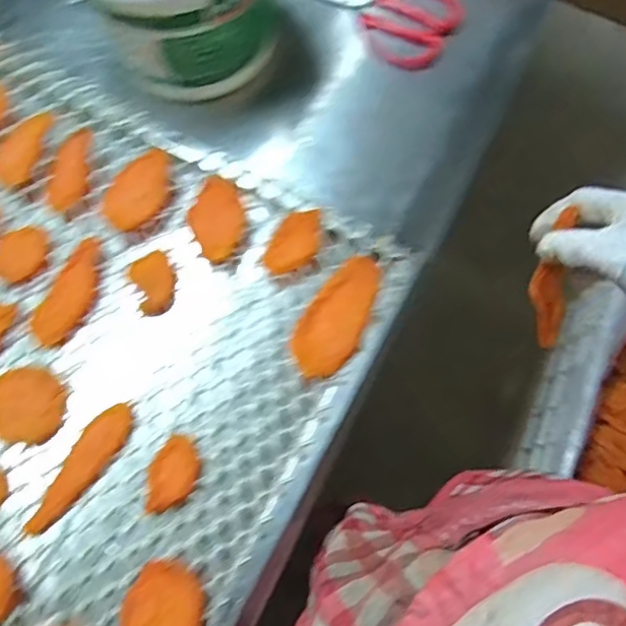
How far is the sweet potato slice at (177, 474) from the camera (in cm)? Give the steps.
Edges: (194, 441), (147, 512)
Actual size ≈ 7.0 cm
Size in pixels = √((194 - 147)² + (512 - 441)²) = 85 px
Focal length ≈ 580 px
Distance from the camera = focal length × actual size / size in pixels = 580 × 7.0 / 85 = 47.8 cm
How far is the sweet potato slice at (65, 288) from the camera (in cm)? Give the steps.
Edges: (100, 243), (37, 340)
Actual size ≈ 10.5 cm
Size in pixels = √((100 - 37)² + (340 - 243)²) = 116 px
Distance from the camera = focal length × actual size / size in pixels = 580 × 10.5 / 116 = 52.5 cm
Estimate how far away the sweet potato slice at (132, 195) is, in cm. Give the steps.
Edges: (107, 221), (170, 158)
Actual size ≈ 8.2 cm
Size in pixels = √((170 - 107)² + (221 - 158)²) = 89 px
Distance from the camera = focal length × actual size / size in pixels = 580 × 8.2 / 89 = 53.4 cm
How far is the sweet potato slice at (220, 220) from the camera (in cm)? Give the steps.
Edges: (216, 175), (216, 264)
Actual size ≈ 8.1 cm
Size in pixels = 264 - 175 = 89 px
Distance from the camera = focal length × actual size / size in pixels = 580 × 8.1 / 89 = 52.8 cm
